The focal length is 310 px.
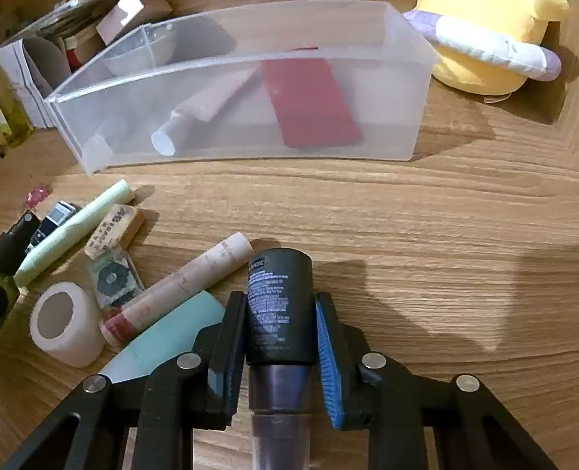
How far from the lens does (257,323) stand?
10.3 centimetres

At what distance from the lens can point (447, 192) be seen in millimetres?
169

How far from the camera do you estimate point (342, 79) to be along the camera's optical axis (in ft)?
0.476

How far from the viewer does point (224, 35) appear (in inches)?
10.16

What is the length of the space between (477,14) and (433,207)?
0.156m

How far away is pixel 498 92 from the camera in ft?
0.670

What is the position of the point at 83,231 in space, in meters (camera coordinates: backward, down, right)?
(-0.168, -0.001, -0.131)

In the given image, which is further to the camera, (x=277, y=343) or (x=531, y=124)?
(x=531, y=124)

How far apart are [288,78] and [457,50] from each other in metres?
0.136

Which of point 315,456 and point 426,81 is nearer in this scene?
point 315,456

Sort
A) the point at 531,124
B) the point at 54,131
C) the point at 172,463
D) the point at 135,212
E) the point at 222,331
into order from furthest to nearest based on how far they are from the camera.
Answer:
the point at 54,131 > the point at 531,124 > the point at 135,212 > the point at 222,331 > the point at 172,463

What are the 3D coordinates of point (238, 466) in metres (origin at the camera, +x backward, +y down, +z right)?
(-0.095, 0.090, -0.019)

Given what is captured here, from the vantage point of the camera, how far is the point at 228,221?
0.561 feet

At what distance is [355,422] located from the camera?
65mm

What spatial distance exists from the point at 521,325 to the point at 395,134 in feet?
0.419

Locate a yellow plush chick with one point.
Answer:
(484,11)

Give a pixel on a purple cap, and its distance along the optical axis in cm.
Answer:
(280, 388), 9.4 cm

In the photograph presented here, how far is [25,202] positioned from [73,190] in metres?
0.067

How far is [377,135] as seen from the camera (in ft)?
0.571
